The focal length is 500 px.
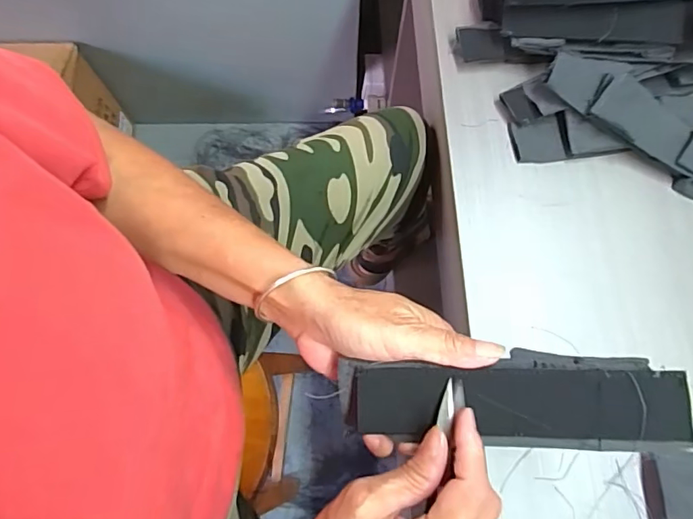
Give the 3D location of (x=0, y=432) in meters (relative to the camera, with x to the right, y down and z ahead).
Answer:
(-0.130, 0.064, 0.204)

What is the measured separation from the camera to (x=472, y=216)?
1.544ft

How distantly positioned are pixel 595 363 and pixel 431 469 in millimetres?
112

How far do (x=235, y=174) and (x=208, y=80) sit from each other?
762mm

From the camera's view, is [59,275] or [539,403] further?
[539,403]

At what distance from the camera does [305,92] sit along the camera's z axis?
119.0 centimetres

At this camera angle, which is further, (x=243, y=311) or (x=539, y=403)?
(x=243, y=311)

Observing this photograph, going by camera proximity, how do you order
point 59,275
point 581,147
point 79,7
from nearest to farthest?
point 59,275 → point 581,147 → point 79,7

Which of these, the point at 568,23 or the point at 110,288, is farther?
the point at 568,23

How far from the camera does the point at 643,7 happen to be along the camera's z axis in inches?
16.81

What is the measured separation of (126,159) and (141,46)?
0.873 meters

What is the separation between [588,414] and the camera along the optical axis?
0.285 metres

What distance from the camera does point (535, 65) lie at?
1.626ft

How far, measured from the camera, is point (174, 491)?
30.9cm

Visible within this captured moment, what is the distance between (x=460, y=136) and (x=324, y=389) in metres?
0.764

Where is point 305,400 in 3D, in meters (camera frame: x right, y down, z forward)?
(-0.084, 0.294, 1.110)

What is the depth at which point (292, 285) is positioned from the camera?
312 millimetres

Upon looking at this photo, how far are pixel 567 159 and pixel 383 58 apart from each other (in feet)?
2.496

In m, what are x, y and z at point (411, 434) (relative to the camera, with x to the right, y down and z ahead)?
(0.038, 0.099, 0.299)

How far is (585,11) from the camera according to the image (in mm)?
438

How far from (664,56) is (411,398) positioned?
1.348 feet

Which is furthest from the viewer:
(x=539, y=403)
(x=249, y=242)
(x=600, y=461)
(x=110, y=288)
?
(x=600, y=461)

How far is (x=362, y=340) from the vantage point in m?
0.291
